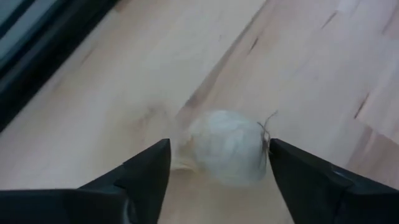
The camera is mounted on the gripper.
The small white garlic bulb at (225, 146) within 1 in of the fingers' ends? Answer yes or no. Yes.
